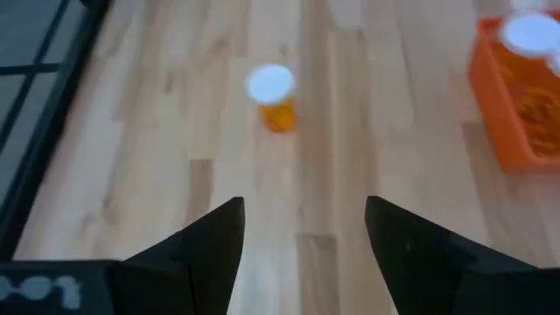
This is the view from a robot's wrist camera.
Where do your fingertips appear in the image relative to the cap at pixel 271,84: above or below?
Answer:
In the image, the fingertips are below the cap at pixel 271,84.
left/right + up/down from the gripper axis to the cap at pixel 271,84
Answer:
It's 0.021 meters to the left and 0.031 meters up.
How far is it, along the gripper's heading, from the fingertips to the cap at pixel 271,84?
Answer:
0.180 meters in the pointing direction.
